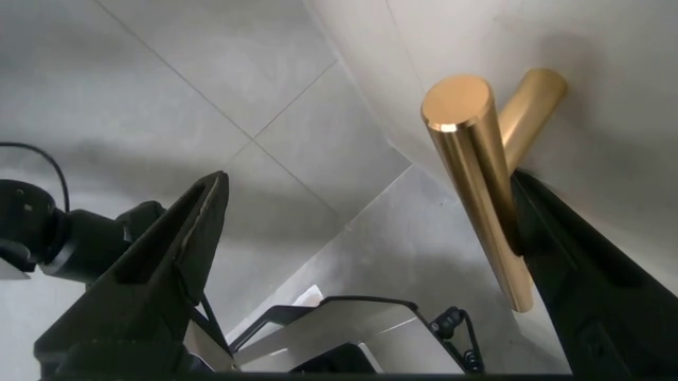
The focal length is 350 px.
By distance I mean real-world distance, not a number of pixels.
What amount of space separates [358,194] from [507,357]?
461 mm

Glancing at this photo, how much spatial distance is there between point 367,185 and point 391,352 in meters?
0.432

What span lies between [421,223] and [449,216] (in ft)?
0.232

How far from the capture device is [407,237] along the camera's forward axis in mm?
852

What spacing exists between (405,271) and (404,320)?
0.298m

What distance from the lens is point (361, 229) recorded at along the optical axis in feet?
3.041

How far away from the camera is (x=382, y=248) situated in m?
0.871

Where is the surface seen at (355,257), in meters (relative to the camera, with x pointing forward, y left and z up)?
(0.898, -0.047, -0.176)

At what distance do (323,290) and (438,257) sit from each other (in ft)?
1.026

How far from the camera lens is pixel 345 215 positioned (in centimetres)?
89.0

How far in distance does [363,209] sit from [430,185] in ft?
0.594

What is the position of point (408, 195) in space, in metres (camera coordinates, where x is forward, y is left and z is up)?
(0.905, -0.186, -0.014)

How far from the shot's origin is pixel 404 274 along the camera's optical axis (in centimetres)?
81.3

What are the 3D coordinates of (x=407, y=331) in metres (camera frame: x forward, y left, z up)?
(0.511, -0.104, -0.211)

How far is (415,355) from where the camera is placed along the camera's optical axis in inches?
19.19

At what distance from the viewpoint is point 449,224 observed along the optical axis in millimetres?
815

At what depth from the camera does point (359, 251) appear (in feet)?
2.950

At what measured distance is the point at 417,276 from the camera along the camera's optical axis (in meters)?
0.794
